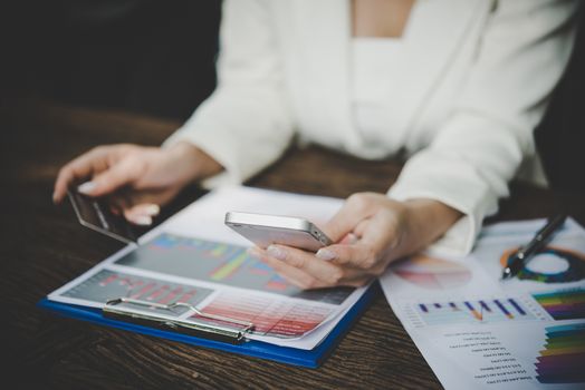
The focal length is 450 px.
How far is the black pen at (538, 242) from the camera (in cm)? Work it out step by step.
Edges: (501, 277), (565, 214)
Real span parallel to the image plane ≈ 10.6 cm
Apparent span = √((565 − 501)² + (277 − 214)²) = 90 px
Depth = focal length × real span ÷ apparent span = 450 × 10.6 ÷ 90 = 53.0 cm
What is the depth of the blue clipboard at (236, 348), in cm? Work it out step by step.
Edges: (40, 306), (370, 299)
Real span parallel to the image plane ≈ 29.9 cm
Apparent span = √((370 − 40)² + (306 − 299)²) = 330 px
Depth = focal length × real span ÷ apparent span = 450 × 29.9 ÷ 330 = 40.8 cm
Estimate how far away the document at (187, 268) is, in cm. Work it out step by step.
Edges: (48, 297), (366, 287)
Real span parallel to the image plane ≈ 34.3 cm
Apparent span = √((366 − 48)² + (297 − 287)²) = 318 px
Depth = focal length × real span ÷ apparent span = 450 × 34.3 ÷ 318 = 48.5 cm
